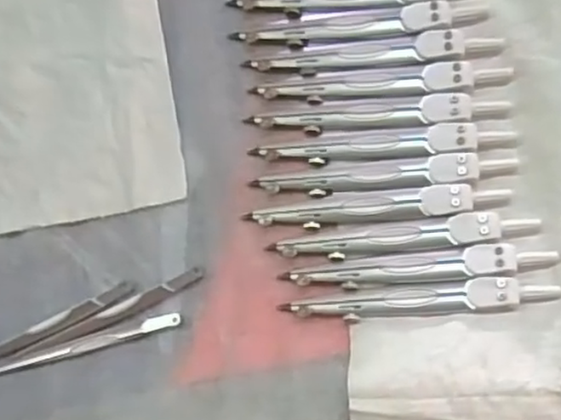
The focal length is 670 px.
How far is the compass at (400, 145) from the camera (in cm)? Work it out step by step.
Edge pixels: (261, 157), (514, 131)
Physical size: about 12.5 cm
Size in the image = sqrt((514 - 261)^2 + (157 - 131)^2) = 254 px
Depth = focal length * physical size / size in the image = 670 * 12.5 / 254 = 33.0 cm
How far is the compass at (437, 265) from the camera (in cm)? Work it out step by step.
Edge pixels: (295, 283), (558, 253)
Physical size: about 12.5 cm
Size in the image = sqrt((558 - 295)^2 + (283 - 253)^2) = 265 px
Depth = focal length * physical size / size in the image = 670 * 12.5 / 265 = 31.6 cm
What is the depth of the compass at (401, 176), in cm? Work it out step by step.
Edge pixels: (256, 187), (518, 163)
Physical size: about 12.8 cm
Size in the image = sqrt((518 - 256)^2 + (187 - 163)^2) = 263 px
Depth = focal length * physical size / size in the image = 670 * 12.8 / 263 = 32.6 cm
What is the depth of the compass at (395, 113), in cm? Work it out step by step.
Edge pixels: (249, 123), (509, 101)
Physical size: about 12.9 cm
Size in the image = sqrt((509 - 249)^2 + (123 - 101)^2) = 261 px
Depth = focal length * physical size / size in the image = 670 * 12.9 / 261 = 33.1 cm
